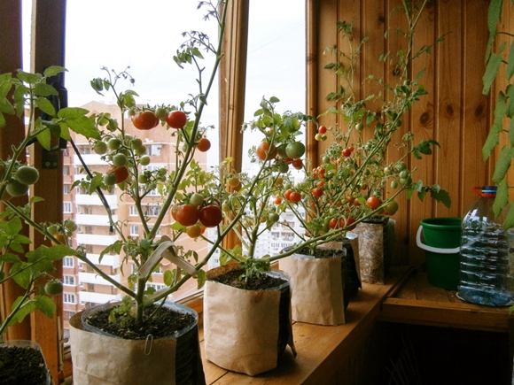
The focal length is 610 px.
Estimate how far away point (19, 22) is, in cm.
103.9
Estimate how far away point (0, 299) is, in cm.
104.5
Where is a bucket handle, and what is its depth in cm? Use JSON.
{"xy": [433, 248], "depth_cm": 175.1}
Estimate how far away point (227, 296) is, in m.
1.151
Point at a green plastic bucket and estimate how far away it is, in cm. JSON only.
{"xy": [441, 250], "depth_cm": 173.5}
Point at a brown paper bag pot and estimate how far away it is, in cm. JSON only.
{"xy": [242, 326], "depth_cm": 114.4}
